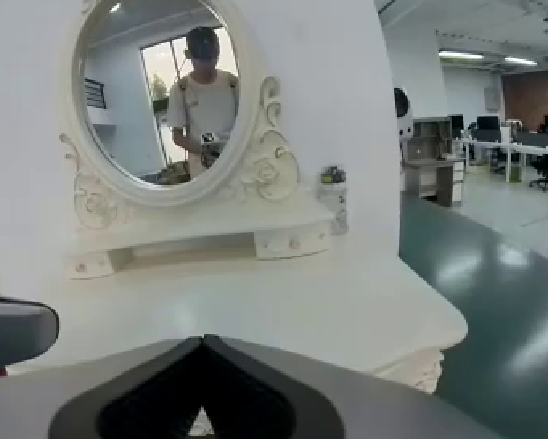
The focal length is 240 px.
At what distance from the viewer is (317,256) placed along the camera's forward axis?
1.849 feet

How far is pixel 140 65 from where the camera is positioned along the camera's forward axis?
52.1 cm

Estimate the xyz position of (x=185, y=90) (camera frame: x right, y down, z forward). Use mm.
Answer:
(-217, -341, 560)

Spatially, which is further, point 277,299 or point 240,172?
point 240,172

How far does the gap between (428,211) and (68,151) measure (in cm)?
366.5

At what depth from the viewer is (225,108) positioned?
58.2cm

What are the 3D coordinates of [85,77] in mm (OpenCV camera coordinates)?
(-512, -418, 497)

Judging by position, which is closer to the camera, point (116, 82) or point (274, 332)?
point (274, 332)

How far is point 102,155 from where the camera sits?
55.9 cm

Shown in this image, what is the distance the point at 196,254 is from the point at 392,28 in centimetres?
447.9

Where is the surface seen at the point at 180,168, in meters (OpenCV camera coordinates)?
(-0.249, -0.142, 0.616)

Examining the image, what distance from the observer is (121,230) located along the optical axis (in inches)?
23.62

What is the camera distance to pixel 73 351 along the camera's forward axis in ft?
0.955

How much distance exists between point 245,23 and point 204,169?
15.37 inches

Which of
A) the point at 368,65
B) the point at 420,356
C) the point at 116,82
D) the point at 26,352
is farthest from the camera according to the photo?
the point at 368,65

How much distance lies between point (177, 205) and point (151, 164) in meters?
0.140

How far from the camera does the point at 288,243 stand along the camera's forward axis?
550mm

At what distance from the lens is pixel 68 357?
27.6 cm

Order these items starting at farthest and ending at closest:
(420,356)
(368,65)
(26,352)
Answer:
1. (368,65)
2. (420,356)
3. (26,352)

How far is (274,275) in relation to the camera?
50.2 centimetres

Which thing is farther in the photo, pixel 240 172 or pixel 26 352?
pixel 240 172

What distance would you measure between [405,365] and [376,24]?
2.606ft

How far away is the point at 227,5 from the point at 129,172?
1.703 ft
